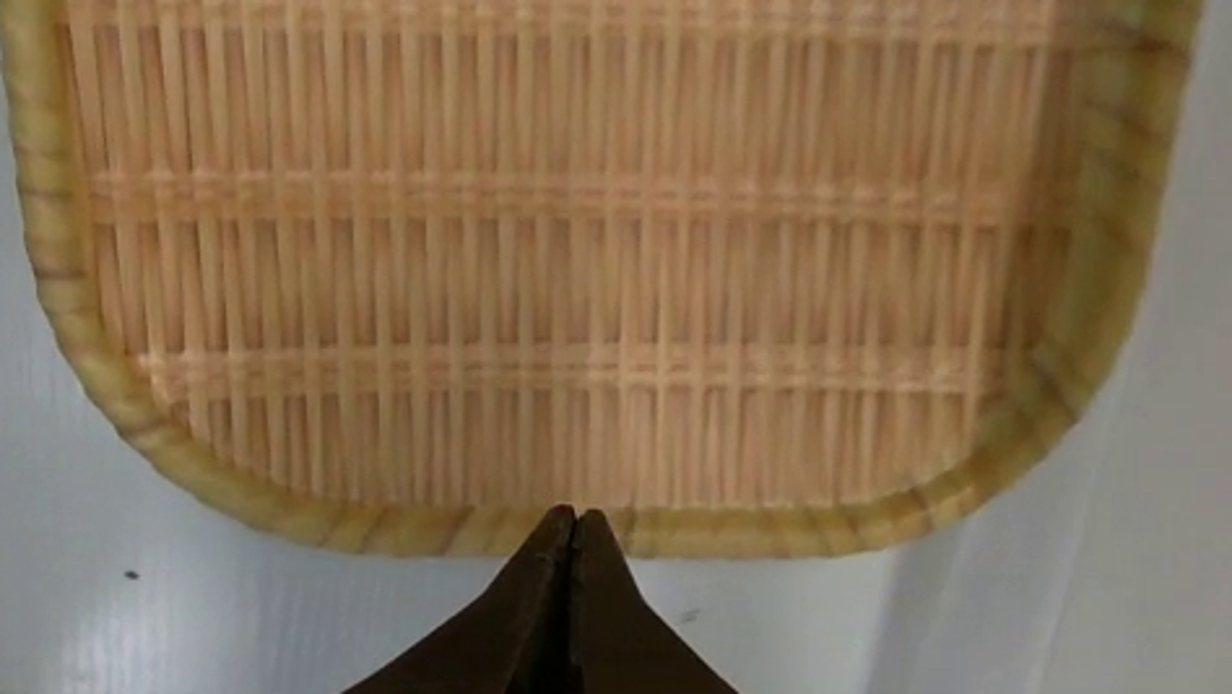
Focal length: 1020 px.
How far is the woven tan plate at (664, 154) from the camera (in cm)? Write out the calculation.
Actual size: about 20.3 cm
Edges: (19, 170), (1165, 170)
Size in the image = 1165 - 19 = 1146 px
Distance from the camera = focal length * actual size / size in the image = 1020 * 20.3 / 1146 = 18.1 cm
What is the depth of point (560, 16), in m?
0.18
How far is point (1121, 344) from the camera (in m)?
0.20
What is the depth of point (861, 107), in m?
0.19
